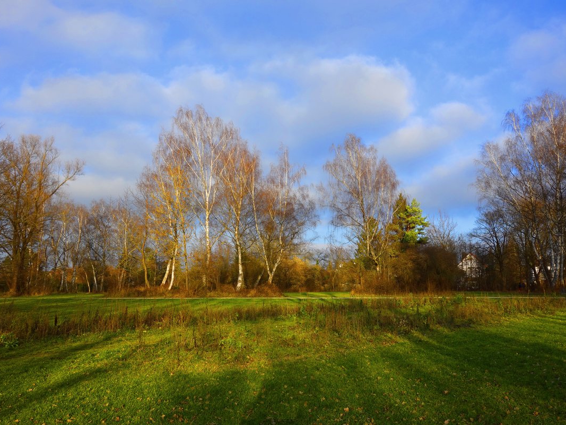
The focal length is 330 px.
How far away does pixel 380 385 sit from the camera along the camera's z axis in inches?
236

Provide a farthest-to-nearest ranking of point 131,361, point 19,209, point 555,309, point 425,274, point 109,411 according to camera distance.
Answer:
point 425,274 → point 19,209 → point 555,309 → point 131,361 → point 109,411

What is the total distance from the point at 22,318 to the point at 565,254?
33.1 meters

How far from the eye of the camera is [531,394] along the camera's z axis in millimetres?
5261

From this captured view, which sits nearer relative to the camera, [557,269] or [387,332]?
[387,332]

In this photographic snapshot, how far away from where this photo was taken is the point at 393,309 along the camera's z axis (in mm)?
14491

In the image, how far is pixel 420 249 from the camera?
31.9m

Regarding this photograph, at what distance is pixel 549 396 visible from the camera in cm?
516

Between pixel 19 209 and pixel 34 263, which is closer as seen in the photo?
pixel 19 209

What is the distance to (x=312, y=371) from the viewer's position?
6.83 m

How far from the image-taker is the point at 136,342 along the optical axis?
29.1ft

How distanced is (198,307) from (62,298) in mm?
12585

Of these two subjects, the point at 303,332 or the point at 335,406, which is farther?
the point at 303,332

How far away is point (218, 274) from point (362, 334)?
1761 cm

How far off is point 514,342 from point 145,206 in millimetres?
27776

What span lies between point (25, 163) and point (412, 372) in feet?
108

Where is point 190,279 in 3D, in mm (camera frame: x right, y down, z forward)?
(-7015, 5123, 25561)

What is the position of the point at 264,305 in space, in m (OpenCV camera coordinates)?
(-0.85, 4.33, 15.55)

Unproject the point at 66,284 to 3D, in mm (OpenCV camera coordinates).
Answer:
(-24367, 8095, 38181)

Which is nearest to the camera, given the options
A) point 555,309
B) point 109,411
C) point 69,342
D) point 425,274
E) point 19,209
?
point 109,411

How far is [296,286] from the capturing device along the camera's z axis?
3213 centimetres

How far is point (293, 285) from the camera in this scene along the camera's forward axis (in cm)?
3236

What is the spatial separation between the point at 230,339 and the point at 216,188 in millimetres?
18961
